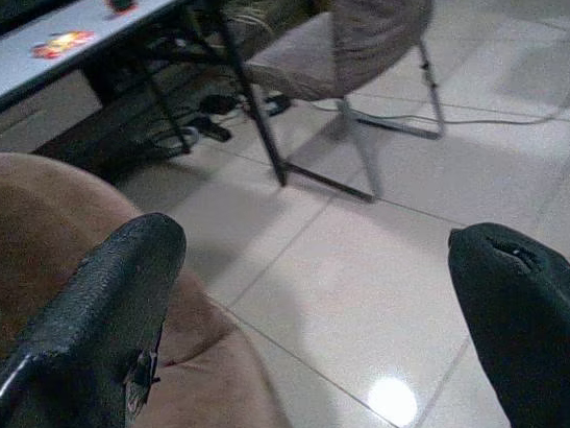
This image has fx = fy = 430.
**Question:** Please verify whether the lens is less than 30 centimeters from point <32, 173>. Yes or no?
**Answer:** no

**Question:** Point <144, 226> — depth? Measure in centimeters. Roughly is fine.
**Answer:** 9

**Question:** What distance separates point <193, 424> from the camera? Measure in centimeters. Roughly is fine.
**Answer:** 55

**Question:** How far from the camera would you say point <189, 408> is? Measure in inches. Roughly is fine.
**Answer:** 23

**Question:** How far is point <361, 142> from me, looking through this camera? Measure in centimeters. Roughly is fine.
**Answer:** 117

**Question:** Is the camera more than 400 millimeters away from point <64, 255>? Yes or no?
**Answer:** yes

